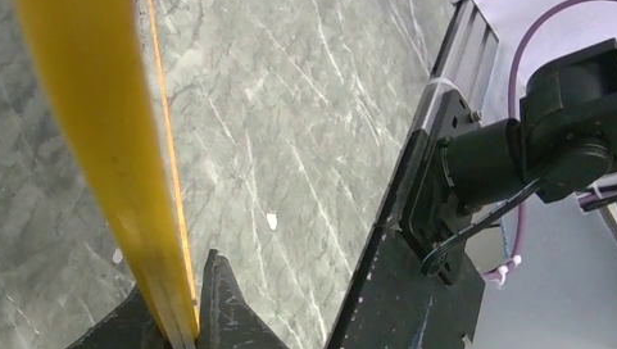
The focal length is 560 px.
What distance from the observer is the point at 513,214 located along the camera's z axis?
59.5 cm

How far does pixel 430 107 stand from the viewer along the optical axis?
0.52 m

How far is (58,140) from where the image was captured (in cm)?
23.6

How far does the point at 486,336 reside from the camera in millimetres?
476

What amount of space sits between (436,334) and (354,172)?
0.13m

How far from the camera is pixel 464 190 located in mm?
473

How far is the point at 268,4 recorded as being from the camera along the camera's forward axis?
1.284 feet

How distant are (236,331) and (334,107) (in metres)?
0.33

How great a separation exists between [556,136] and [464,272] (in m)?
0.13

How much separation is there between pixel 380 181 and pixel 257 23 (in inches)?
5.83

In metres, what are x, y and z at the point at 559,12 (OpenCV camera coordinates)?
(0.281, -0.184, 0.689)

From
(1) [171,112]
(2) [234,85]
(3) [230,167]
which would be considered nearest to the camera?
(1) [171,112]

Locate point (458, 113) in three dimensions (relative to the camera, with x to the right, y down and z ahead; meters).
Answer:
(0.136, -0.056, 0.548)

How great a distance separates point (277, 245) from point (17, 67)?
170 mm

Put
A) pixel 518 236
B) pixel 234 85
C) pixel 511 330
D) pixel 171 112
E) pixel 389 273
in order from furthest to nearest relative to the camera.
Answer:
pixel 518 236, pixel 511 330, pixel 389 273, pixel 234 85, pixel 171 112

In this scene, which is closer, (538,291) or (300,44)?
(300,44)

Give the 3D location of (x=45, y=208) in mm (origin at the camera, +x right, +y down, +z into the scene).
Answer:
(-112, 14, 222)

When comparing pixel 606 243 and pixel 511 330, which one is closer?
pixel 511 330

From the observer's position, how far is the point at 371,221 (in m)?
0.40

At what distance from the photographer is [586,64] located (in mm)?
415

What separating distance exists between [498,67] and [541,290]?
263 mm

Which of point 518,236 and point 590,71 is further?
point 518,236

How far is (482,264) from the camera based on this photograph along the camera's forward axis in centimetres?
50.4
